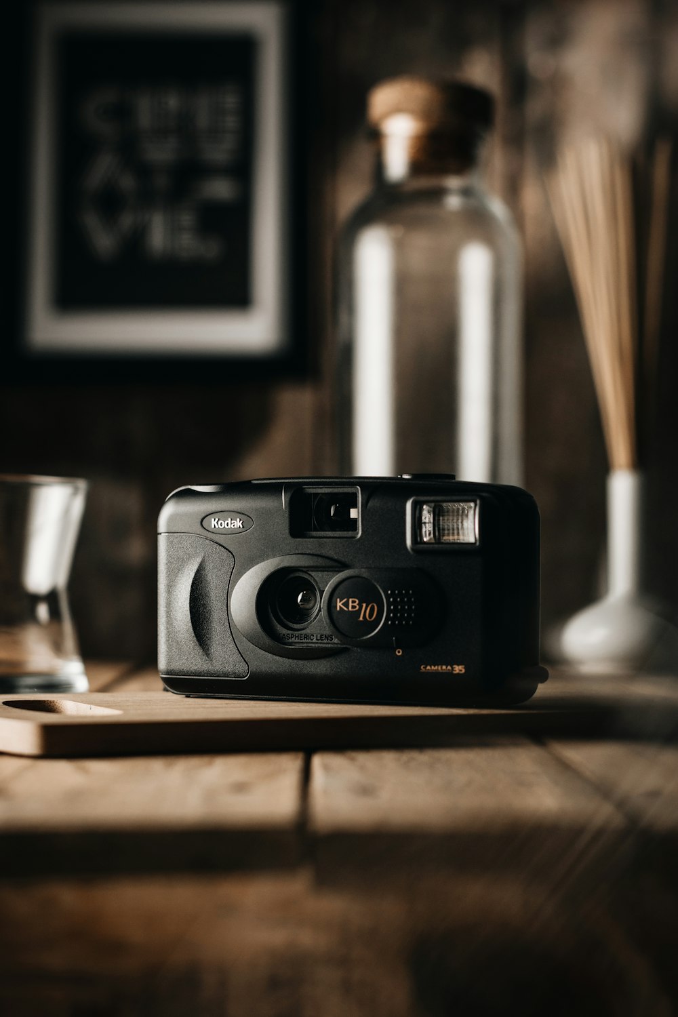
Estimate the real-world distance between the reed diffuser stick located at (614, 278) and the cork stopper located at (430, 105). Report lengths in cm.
Looks like 11.5 cm.
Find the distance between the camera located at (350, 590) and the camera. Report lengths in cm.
Around 51.4 cm.
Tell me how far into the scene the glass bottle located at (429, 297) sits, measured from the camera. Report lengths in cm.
Looks like 70.1 cm.
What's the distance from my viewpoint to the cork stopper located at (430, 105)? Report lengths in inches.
It's roughly 26.6 in from the lens.
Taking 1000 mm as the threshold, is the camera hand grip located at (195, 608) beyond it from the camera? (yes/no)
No.
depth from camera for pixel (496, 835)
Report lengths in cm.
Estimated at 40.1 cm.
